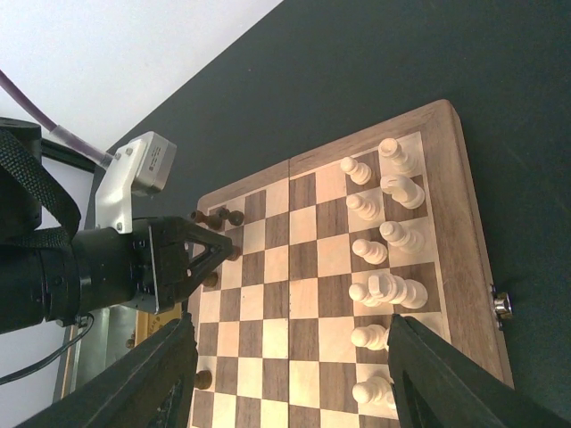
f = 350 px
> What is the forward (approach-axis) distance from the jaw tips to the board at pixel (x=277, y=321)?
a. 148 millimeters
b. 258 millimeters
a. 148 millimeters
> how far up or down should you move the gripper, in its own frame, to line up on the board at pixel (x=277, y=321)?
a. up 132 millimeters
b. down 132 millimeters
b. down 132 millimeters
